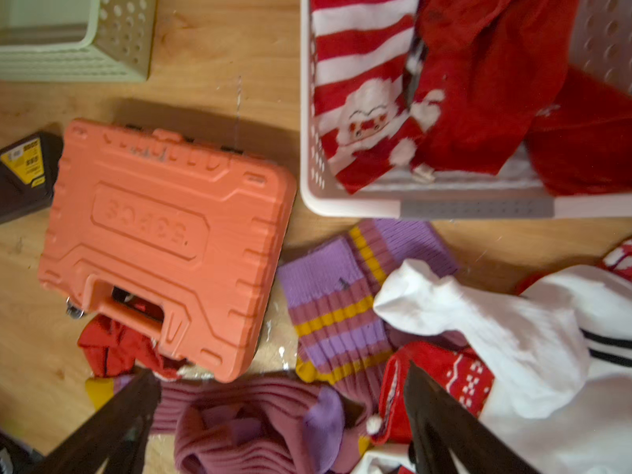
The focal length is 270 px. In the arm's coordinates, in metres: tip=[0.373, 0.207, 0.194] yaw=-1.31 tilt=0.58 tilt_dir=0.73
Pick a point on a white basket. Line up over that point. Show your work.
White basket: at (30, 53)
Going straight down, the gripper lands at: (331, 298)
Offset right in the image ~ -0.313 m
Offset up in the image ~ 0.236 m
Image right, in the arm's axes = (cos(yaw), sin(yaw)) = (cos(-1.31), sin(-1.31)) = (0.258, -0.966)
Image up, in the arm's axes = (-sin(yaw), cos(yaw)) = (0.966, 0.258)
Move = offset right * image right + offset up * image up = -0.313 * (0.258, -0.966) + 0.236 * (0.966, 0.258) = (0.147, 0.363) m
Target = tip + move = (0.373, 0.207) + (0.147, 0.363) = (0.520, 0.570) m
Length of the move = sqrt(0.147**2 + 0.363**2) = 0.392 m
Already lined up (within 0.02 m)? 0.392 >= 0.02, so no
